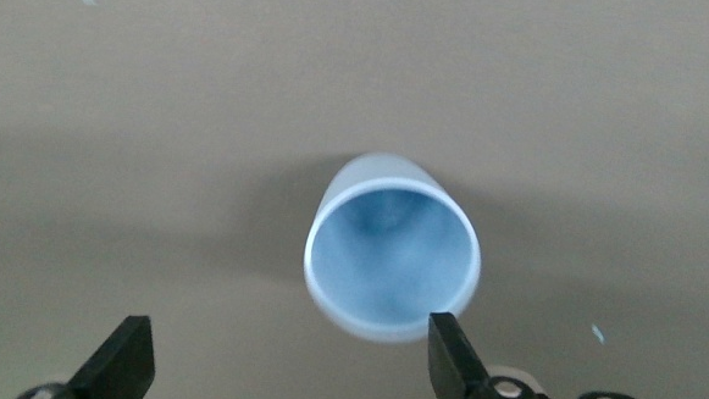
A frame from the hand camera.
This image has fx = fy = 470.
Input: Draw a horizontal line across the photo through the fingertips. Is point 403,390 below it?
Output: Yes.
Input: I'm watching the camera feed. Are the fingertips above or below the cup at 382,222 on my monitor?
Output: In the camera image, the fingertips are below the cup at 382,222.
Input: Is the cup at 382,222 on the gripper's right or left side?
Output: Right, no doubt.
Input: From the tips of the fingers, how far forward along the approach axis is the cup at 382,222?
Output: Roughly 15.1 centimetres.
